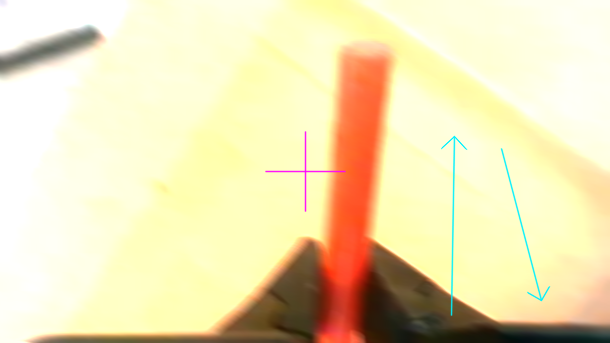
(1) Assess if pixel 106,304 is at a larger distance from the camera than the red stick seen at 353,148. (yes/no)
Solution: Yes.
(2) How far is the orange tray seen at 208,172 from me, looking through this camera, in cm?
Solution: 16.5 cm.
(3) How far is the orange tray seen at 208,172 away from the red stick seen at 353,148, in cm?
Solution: 10.2 cm.
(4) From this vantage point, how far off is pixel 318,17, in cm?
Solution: 16.1 cm.
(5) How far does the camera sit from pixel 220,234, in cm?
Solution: 16.5 cm.
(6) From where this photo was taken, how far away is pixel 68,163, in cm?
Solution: 17.2 cm.
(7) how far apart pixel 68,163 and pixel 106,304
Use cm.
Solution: 6.6 cm.
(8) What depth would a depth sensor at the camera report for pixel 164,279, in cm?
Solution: 16.8 cm.
